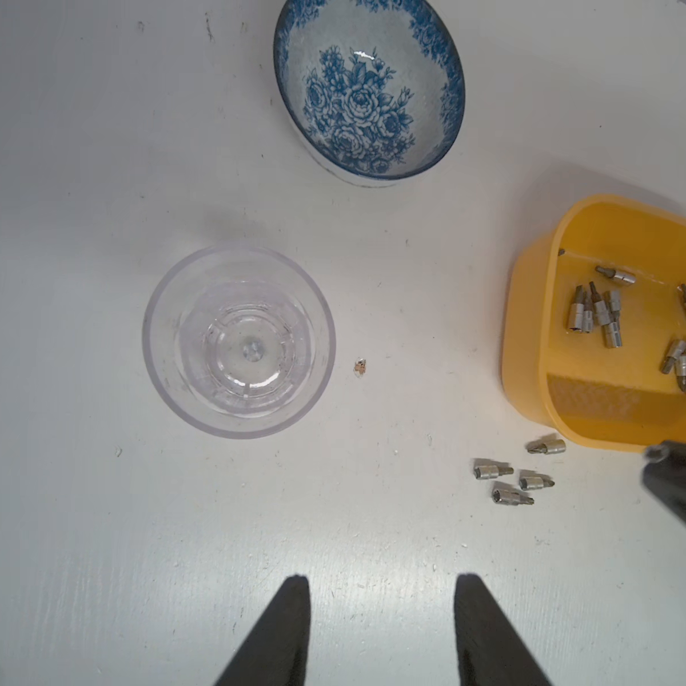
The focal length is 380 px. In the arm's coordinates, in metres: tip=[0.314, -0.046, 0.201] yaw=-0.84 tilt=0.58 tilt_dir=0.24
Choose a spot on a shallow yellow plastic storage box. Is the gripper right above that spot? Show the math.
Shallow yellow plastic storage box: at (595, 391)
Going straight down, the gripper lands at: (273, 444)
Offset right in the image: about 0.282 m
Offset up in the image: about 0.029 m
Image right, in the arm's axes = (cos(yaw), sin(yaw)) = (cos(-0.84), sin(-0.84)) = (0.667, -0.745)
Image up, in the arm's axes = (-sin(yaw), cos(yaw)) = (0.745, 0.667)
Move = offset right * image right + offset up * image up = 0.282 * (0.667, -0.745) + 0.029 * (0.745, 0.667) = (0.210, -0.191) m
Target = tip + move = (0.314, -0.046) + (0.210, -0.191) = (0.524, -0.237) m
Distance to move = sqrt(0.210^2 + (-0.191)^2) = 0.284 m
Lined up (within 0.02 m)? 0.284 >= 0.02, so no
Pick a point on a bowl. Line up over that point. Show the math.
Bowl: at (367, 63)
Going straight down, the gripper lands at: (273, 444)
Offset right in the image: about 0.061 m
Offset up in the image: about 0.246 m
Image right, in the arm's axes = (cos(yaw), sin(yaw)) = (cos(-0.84), sin(-0.84)) = (0.667, -0.745)
Image up, in the arm's axes = (-sin(yaw), cos(yaw)) = (0.745, 0.667)
Move = offset right * image right + offset up * image up = 0.061 * (0.667, -0.745) + 0.246 * (0.745, 0.667) = (0.224, 0.119) m
Target = tip + move = (0.314, -0.046) + (0.224, 0.119) = (0.538, 0.073) m
Distance to move = sqrt(0.224^2 + 0.119^2) = 0.254 m
Lined up before moving (within 0.02 m)? 0.254 >= 0.02, so no
